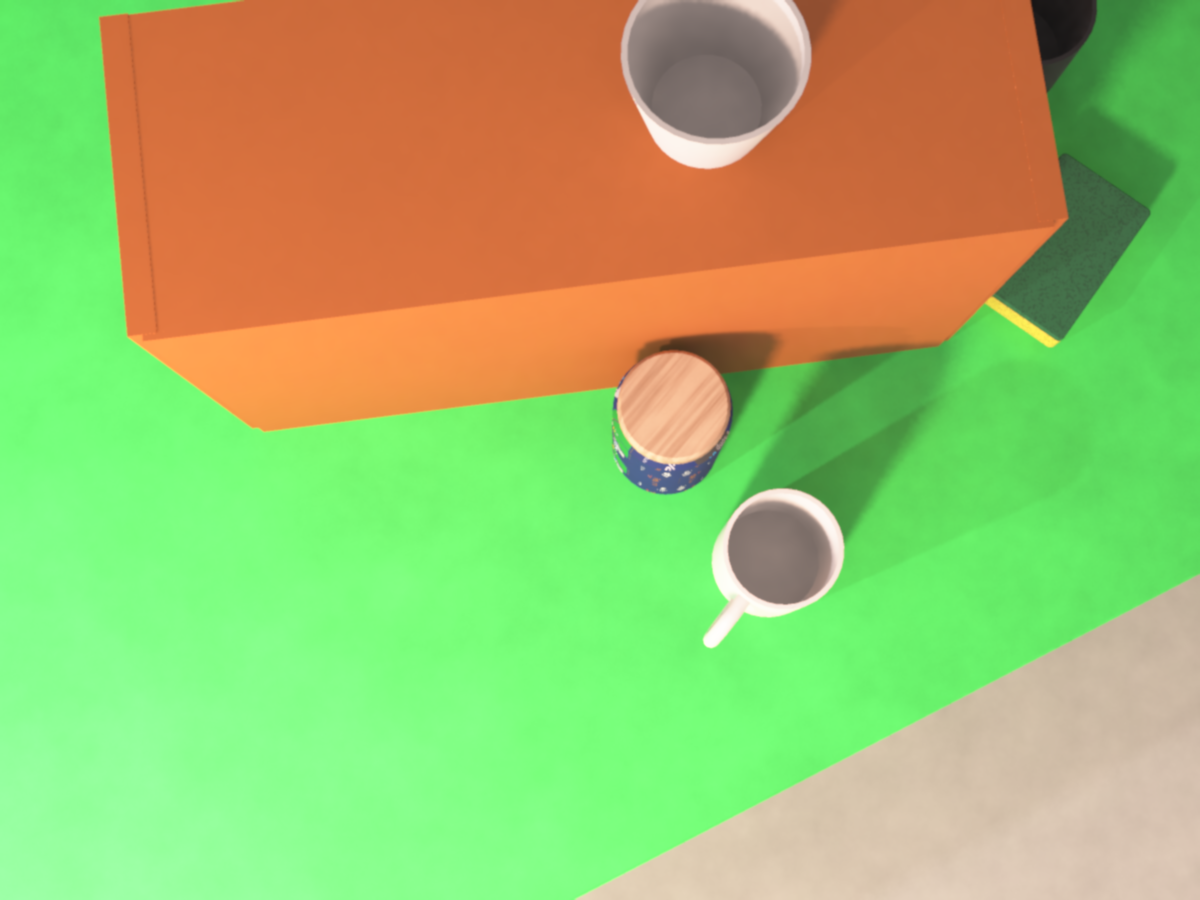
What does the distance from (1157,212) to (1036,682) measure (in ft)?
2.392

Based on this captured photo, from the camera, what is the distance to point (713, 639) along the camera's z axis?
3.414 feet

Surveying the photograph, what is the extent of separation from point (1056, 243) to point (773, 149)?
354 mm

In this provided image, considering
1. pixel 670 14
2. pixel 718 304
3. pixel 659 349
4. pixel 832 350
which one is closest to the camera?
pixel 670 14

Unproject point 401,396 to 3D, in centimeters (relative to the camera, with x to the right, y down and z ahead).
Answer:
(-13.1, -3.5, 107.5)

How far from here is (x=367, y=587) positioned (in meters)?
1.122

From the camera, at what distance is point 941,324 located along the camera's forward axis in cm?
106.8

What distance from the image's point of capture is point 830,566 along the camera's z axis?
1052 mm

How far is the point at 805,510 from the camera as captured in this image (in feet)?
3.504

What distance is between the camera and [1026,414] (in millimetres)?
1138

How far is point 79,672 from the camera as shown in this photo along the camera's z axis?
3.657 feet

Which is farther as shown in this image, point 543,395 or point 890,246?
point 543,395

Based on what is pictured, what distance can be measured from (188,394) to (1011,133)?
1.950 feet

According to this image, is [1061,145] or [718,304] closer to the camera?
[718,304]

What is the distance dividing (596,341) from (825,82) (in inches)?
8.48

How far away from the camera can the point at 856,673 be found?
1.113 meters

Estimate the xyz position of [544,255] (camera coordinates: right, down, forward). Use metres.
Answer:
(-0.029, -0.101, 0.847)
